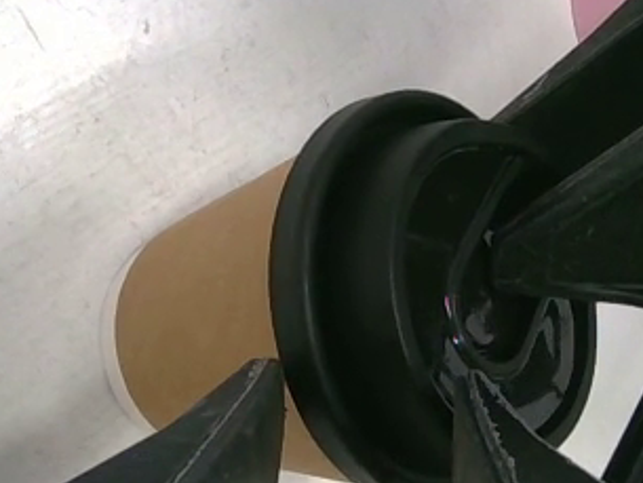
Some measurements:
Estimate the distance between the camera and the surface at (424,363). (in millimeters) No need to be exact.
Answer: 149
At what distance from the camera does the surface at (144,298) appear? (in millimeters) No need to be exact.
Answer: 210
Depth estimate for the surface at (226,100), please. (in millimeters) No need to be exact.
Answer: 263
Can you tell if the surface at (68,254) is closer to the camera than the surface at (439,372)? (Y/N)
Answer: N
What is the depth value of the surface at (76,380)? (in millimeters) No need to be exact.
Answer: 213
Please report the distance between the lens and the surface at (488,298). (in millimeters) No need to be exact.
Answer: 165
